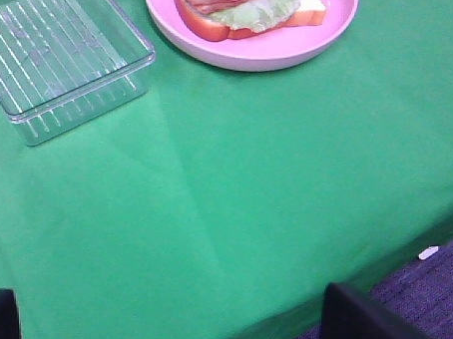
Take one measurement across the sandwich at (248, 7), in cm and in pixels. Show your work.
Actual span ≈ 14.4 cm
Opposite edges: (177, 7), (325, 7)
Span in the image = 325 - 177 = 148 px
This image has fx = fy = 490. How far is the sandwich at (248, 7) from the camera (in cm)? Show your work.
Distance from the camera = focal length × actual span / span in the image = 490 × 14.4 / 148 = 47.7 cm
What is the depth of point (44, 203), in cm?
39.7
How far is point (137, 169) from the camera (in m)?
0.41
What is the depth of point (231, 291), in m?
0.37
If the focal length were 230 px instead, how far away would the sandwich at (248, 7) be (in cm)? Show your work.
Distance from the camera = focal length × actual span / span in the image = 230 × 14.4 / 148 = 22.4 cm
